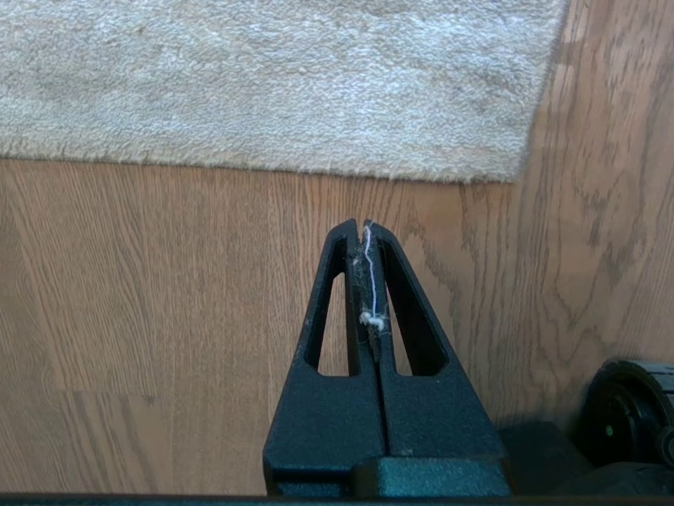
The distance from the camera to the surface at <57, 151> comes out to 16.3 in.
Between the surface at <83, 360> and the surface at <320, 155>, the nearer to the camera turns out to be the surface at <320, 155>.
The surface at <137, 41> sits 14.8 in from the camera.
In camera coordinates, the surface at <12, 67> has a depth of 15.1 in.
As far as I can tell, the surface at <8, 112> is 15.7 in from the camera.
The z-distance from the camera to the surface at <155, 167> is 16.8 in.
